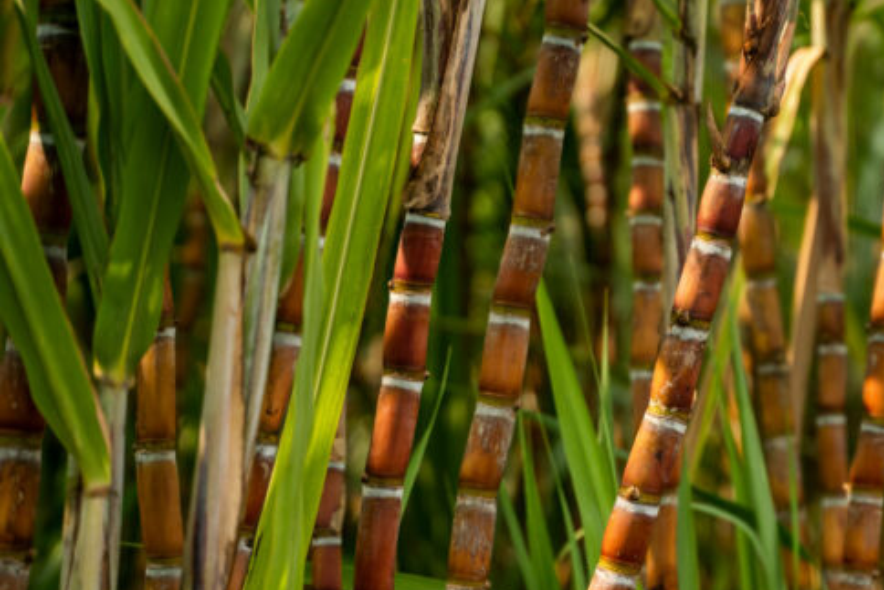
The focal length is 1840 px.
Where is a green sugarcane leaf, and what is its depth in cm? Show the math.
Position in the image: (576, 433)
Opposite edges: (543, 284), (594, 565)
Apparent size = √((594 - 543)² + (565 - 284)²) = 286 px
Actual size ≈ 19.8 cm
Depth = focal length · actual size / apparent size = 1840 · 19.8 / 286 = 127.4 cm
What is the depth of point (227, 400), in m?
1.080
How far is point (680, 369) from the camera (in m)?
1.145
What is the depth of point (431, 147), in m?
1.148
